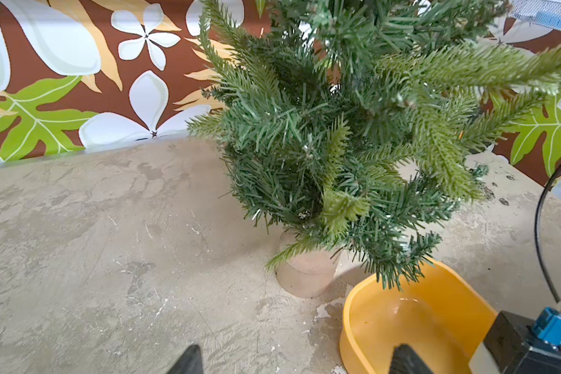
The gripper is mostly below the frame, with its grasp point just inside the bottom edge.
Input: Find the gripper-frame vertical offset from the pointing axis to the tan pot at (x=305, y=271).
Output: 6.0 inches down
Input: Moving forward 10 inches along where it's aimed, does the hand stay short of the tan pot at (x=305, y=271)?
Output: no
